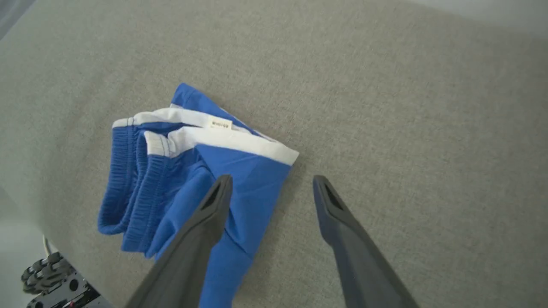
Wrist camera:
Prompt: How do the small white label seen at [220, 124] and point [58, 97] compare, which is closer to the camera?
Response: small white label seen at [220, 124]

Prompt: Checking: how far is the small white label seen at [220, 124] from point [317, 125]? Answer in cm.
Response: 9.5

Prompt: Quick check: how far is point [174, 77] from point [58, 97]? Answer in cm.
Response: 18.4

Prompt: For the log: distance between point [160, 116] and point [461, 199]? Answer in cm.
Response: 27.5

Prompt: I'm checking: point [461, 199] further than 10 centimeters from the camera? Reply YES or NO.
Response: YES

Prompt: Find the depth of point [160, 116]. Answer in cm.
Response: 19.6

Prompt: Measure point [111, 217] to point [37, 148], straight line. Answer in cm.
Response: 20.6

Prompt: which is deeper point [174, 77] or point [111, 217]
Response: point [174, 77]

